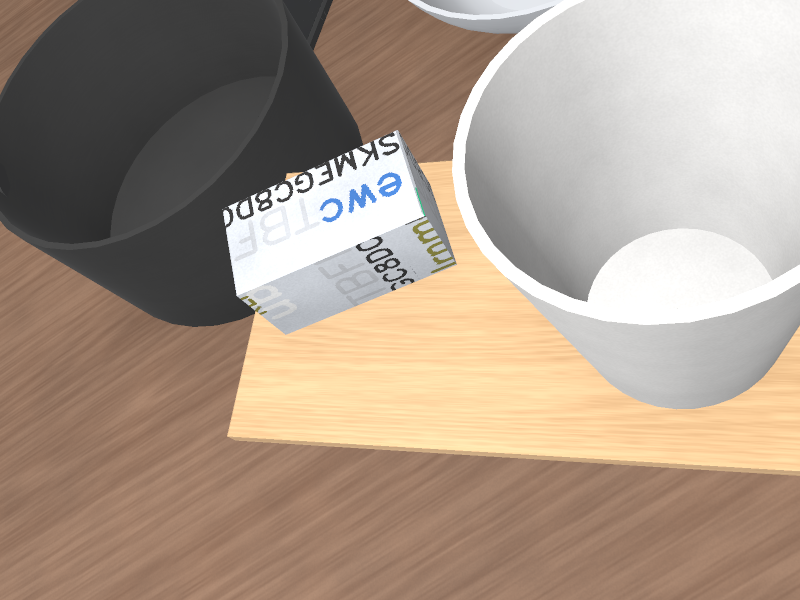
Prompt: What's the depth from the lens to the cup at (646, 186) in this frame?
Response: 25.1 cm

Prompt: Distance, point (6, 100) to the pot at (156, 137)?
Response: 9.7 cm

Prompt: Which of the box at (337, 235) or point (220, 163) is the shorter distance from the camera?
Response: the box at (337, 235)

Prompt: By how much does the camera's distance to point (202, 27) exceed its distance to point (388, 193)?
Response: 18.3 cm

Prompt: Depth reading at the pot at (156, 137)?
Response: 49.8 cm

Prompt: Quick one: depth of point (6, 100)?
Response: 41.6 cm

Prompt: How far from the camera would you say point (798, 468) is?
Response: 23.0 cm

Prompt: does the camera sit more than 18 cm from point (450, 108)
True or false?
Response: true

